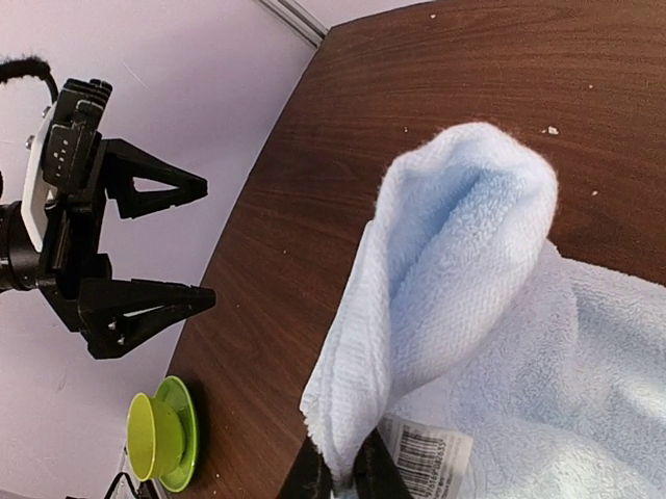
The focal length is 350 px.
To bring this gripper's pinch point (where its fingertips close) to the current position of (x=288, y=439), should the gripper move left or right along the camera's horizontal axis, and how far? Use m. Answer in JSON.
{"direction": "left", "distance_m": 0.043}

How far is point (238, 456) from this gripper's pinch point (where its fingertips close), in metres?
0.272

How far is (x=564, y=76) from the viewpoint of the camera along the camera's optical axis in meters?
0.200

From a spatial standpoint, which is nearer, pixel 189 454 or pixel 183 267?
pixel 189 454

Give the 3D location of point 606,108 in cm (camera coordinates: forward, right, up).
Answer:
(17.3, 17.7, 9.2)

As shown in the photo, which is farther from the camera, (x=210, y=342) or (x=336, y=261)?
(x=210, y=342)

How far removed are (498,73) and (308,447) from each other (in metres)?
0.287

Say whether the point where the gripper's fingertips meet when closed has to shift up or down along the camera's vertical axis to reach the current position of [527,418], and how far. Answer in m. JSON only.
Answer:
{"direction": "down", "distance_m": 0.035}

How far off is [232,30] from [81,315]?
462 millimetres

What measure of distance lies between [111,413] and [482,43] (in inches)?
28.59

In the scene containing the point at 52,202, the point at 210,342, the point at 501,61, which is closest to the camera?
the point at 52,202

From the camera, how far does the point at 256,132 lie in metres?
0.509

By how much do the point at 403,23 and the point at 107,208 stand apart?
43.1 cm

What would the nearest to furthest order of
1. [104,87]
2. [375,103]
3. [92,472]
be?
1. [104,87]
2. [375,103]
3. [92,472]

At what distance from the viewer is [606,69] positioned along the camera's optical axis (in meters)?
0.177

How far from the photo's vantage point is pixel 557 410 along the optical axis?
143 mm

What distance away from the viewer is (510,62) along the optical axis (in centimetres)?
23.6

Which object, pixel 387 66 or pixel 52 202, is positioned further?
pixel 387 66

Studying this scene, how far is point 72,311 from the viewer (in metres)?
0.160

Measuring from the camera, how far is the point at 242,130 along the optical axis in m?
0.495

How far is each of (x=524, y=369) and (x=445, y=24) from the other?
325mm

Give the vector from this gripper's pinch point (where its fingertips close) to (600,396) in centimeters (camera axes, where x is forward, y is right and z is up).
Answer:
(3.6, 12.7, -1.8)

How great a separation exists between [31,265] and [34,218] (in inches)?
1.29

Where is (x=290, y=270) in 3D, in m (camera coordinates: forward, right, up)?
(0.331, -0.044, -0.022)

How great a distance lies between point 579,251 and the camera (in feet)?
0.551

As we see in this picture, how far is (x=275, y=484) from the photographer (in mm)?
254

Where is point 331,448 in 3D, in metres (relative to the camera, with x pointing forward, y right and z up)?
(0.073, -0.002, -0.047)
